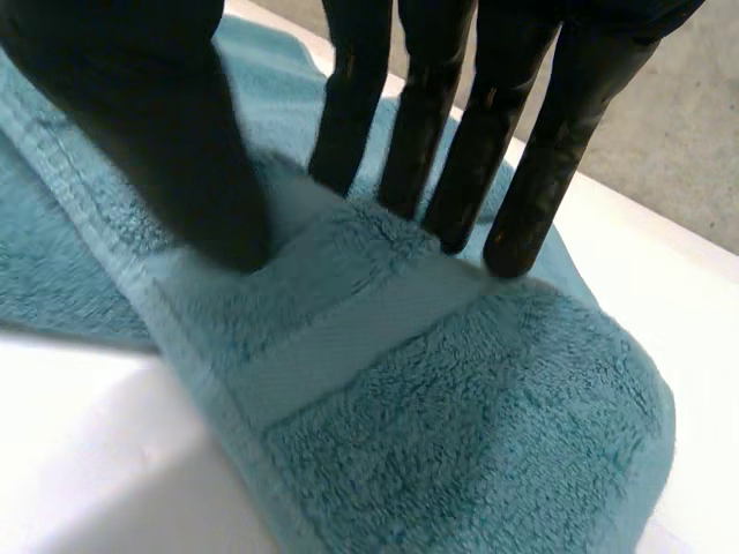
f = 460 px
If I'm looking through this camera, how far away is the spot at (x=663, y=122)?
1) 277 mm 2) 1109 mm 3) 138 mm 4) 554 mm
4
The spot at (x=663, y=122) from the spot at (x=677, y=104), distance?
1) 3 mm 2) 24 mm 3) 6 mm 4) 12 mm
2
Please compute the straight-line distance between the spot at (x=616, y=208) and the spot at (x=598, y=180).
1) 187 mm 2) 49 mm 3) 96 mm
3
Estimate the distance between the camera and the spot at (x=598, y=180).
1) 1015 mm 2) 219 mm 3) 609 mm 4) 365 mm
3
